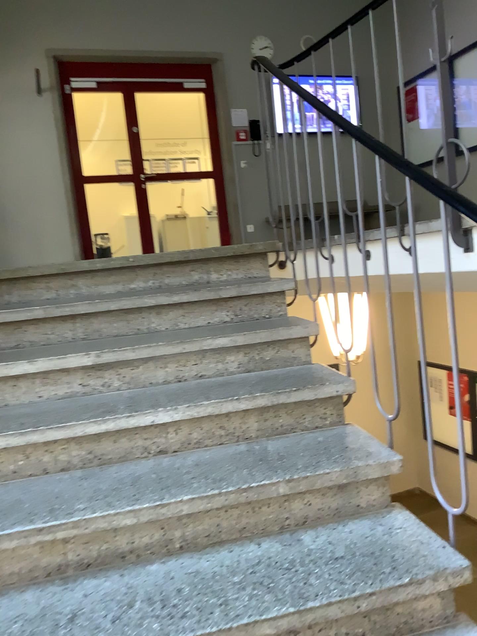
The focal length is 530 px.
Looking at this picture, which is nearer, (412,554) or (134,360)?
(412,554)

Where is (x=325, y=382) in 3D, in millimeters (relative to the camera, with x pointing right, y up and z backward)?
(304, -247, -1828)

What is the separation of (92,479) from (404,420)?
93 centimetres

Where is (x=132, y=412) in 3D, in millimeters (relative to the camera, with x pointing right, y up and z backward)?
(-339, -325, -1697)

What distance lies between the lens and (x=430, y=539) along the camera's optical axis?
137 centimetres

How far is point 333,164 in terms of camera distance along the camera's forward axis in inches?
87.4

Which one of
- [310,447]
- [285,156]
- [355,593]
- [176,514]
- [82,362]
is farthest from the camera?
[285,156]

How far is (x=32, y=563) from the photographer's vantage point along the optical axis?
136cm

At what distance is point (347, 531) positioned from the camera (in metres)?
1.43

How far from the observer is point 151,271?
2.54 m

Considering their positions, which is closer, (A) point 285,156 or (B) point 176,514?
(B) point 176,514

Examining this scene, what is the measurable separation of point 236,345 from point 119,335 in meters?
0.47

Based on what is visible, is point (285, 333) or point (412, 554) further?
point (285, 333)

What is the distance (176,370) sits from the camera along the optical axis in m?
2.00

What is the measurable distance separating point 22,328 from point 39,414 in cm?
64

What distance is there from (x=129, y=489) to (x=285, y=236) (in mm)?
1481

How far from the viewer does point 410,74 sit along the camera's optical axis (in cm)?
207

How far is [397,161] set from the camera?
63.3 inches

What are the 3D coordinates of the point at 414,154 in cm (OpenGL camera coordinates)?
(69, 61, -206)

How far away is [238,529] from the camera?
1.47m

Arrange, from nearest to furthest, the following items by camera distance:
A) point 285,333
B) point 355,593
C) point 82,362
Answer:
point 355,593 → point 82,362 → point 285,333

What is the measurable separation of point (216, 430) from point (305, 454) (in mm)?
314

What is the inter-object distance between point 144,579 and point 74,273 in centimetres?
154
